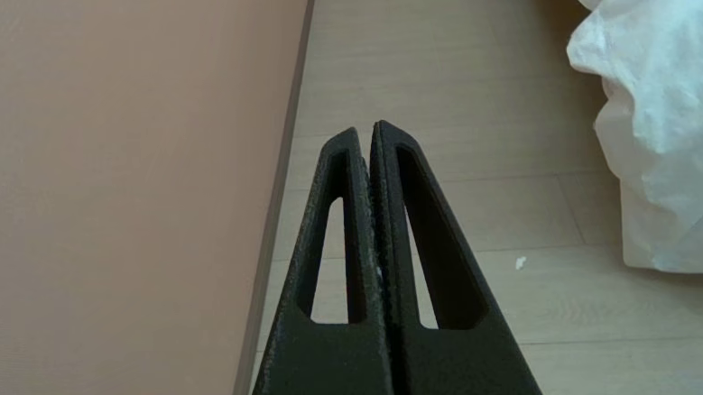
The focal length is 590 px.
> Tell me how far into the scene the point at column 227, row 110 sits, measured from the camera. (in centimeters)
Approximately 88.8 cm
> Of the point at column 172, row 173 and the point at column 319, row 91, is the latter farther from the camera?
Yes
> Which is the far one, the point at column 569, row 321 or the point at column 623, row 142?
The point at column 569, row 321
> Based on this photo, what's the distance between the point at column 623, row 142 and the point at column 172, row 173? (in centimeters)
Approximately 56.1 cm
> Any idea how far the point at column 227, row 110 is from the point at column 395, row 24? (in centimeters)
Approximately 105.1 cm
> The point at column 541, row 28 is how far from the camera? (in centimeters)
Approximately 168.8 cm
